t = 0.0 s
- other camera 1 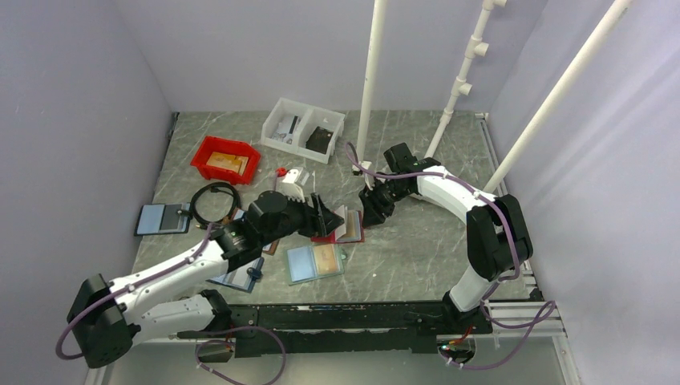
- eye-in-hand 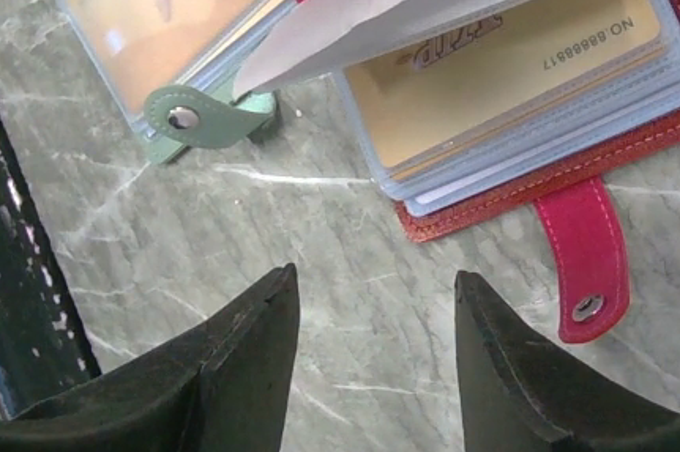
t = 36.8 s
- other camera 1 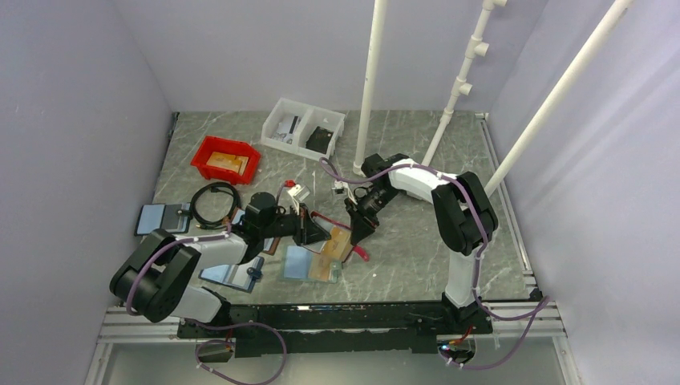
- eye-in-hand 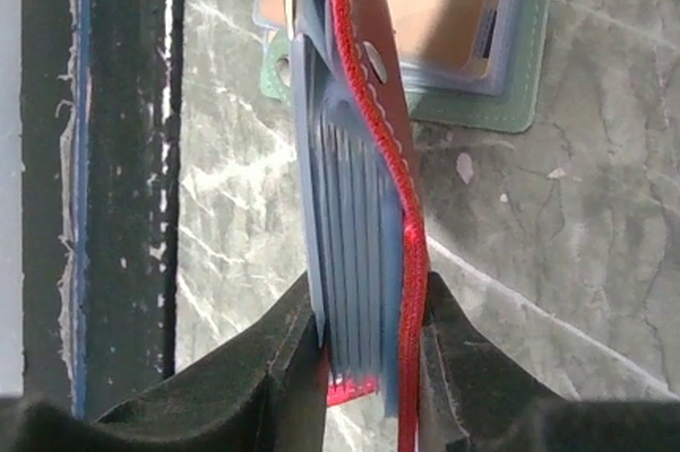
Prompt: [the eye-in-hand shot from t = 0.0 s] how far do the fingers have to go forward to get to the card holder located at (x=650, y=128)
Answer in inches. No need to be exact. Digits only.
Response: 2

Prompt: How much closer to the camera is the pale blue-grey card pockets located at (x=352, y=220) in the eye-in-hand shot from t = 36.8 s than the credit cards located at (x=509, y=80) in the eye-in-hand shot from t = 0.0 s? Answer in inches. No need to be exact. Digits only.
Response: 3

